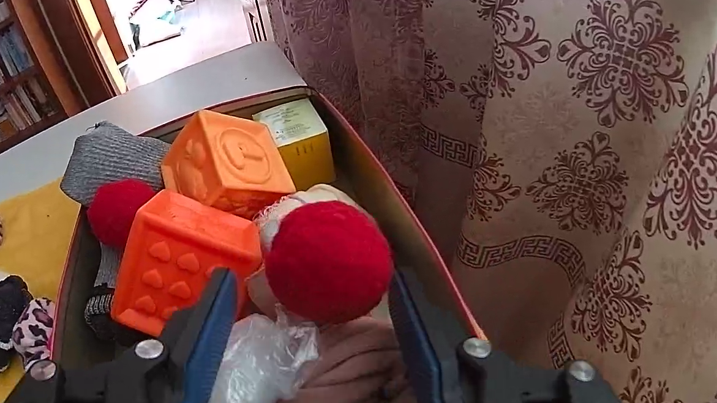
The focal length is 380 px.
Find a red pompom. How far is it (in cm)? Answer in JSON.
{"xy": [327, 263], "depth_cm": 10.6}
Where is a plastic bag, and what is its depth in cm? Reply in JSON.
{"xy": [266, 354], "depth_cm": 10.7}
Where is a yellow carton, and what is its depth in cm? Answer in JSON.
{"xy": [300, 134], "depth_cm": 24.3}
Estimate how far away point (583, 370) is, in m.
0.059
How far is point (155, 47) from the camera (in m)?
2.745
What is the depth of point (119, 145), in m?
0.210
